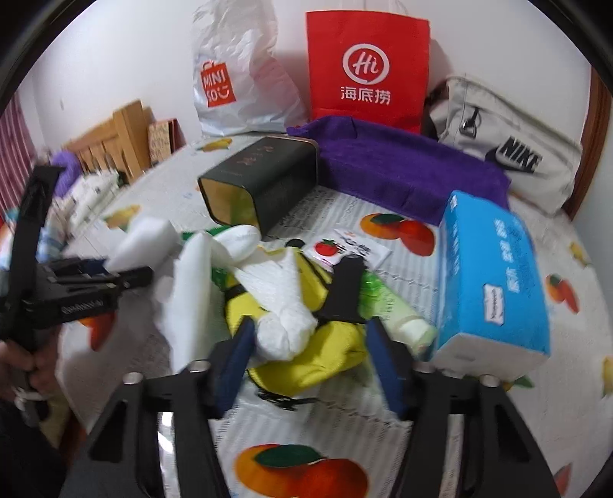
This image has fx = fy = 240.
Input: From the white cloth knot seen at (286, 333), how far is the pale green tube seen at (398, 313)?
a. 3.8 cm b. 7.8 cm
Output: b
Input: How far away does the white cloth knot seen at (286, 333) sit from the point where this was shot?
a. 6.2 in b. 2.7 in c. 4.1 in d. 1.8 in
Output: c
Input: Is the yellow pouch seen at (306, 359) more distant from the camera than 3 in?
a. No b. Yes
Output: b
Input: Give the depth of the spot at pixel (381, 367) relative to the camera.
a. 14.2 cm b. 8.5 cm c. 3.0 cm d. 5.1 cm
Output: b
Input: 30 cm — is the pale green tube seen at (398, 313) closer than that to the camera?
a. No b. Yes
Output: b
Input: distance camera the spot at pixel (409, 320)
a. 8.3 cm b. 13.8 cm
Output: b
